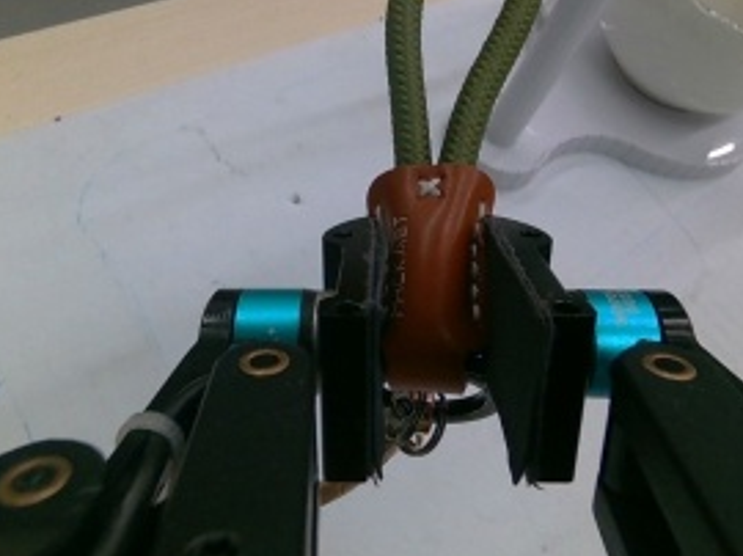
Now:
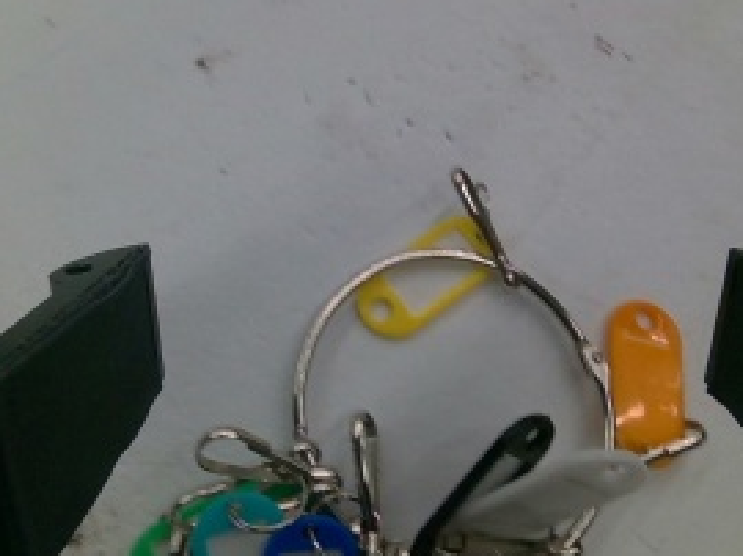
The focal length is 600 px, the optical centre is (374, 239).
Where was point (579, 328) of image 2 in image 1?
out of view
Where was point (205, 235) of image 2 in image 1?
out of view
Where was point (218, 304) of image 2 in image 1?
out of view
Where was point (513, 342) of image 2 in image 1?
out of view
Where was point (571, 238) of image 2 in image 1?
out of view
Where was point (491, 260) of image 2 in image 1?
out of view
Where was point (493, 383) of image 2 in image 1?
out of view
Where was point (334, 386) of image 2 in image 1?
out of view
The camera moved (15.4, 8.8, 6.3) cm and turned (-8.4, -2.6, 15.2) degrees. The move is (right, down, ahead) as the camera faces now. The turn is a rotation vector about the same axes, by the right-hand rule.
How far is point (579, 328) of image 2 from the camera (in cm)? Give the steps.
Match in image 1: out of view, so can't triangulate
Estimated depth ≈ 17.3 cm
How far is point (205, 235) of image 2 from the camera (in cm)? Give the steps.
Match in image 1: out of view, so can't triangulate
Estimated depth ≈ 18.1 cm
